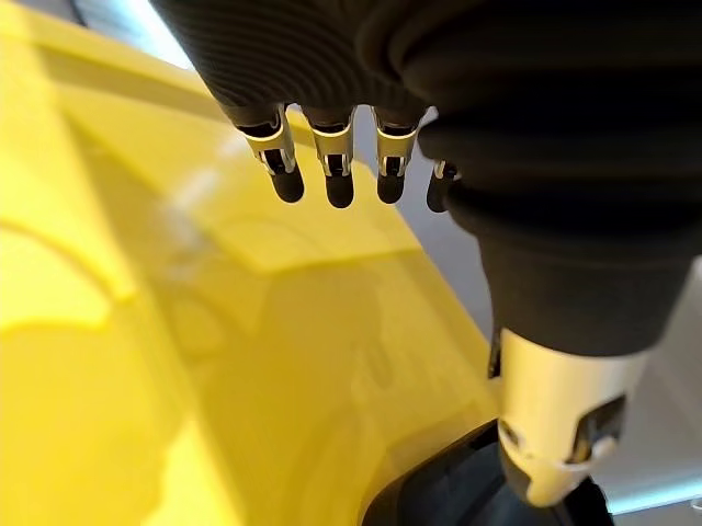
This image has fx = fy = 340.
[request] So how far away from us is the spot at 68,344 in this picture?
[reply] The spot at 68,344 sits about 153mm away.
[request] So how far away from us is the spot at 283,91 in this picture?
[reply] The spot at 283,91 sits about 83mm away.
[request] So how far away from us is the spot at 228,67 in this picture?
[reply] The spot at 228,67 sits about 76mm away.
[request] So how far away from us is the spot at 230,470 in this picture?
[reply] The spot at 230,470 sits about 170mm away.
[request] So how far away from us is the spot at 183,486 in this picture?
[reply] The spot at 183,486 sits about 153mm away.
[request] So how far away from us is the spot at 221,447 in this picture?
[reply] The spot at 221,447 sits about 172mm away.
